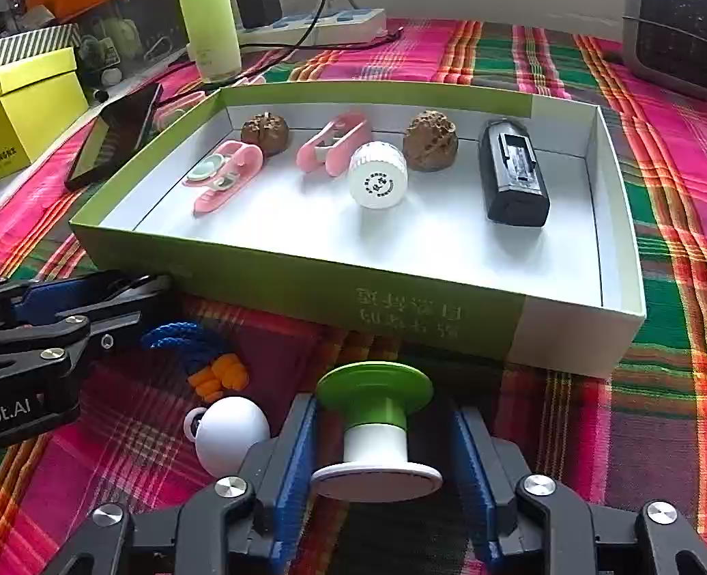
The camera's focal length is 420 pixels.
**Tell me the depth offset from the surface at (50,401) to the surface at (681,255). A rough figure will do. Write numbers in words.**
three inches

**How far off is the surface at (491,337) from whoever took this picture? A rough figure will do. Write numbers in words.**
five inches

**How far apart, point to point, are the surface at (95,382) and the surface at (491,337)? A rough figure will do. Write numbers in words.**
six inches

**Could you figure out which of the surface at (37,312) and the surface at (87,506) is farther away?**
the surface at (37,312)

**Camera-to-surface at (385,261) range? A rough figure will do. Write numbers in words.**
seven inches

